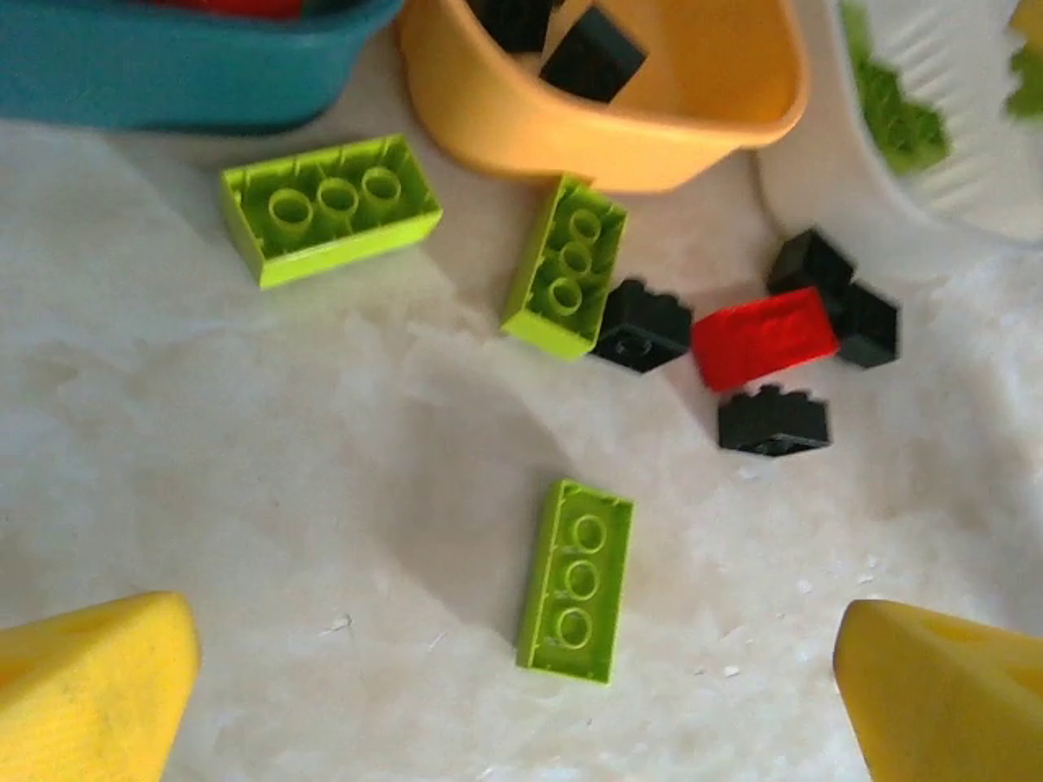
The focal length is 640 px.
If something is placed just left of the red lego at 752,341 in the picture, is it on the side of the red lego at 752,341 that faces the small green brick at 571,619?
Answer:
yes
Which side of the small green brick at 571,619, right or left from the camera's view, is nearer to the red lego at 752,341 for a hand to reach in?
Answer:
right
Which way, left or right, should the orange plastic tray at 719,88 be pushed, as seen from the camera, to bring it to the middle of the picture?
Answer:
left
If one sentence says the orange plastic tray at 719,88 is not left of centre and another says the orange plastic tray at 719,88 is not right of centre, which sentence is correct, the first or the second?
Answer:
the first
